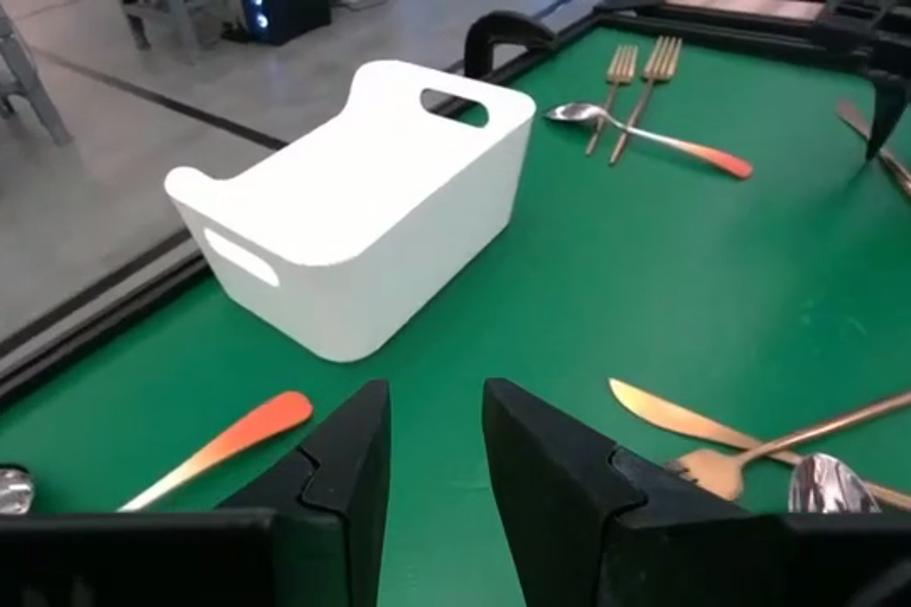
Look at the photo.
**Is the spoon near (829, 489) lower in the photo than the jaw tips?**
Yes

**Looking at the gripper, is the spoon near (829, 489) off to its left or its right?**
Right

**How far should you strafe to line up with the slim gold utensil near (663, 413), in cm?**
12.4 cm right

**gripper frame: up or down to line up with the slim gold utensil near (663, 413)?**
Down

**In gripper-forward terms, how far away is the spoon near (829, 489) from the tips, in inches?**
About 3.0 in

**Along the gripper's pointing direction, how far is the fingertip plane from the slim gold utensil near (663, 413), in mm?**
About 135 mm

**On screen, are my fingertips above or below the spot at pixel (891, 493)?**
Above

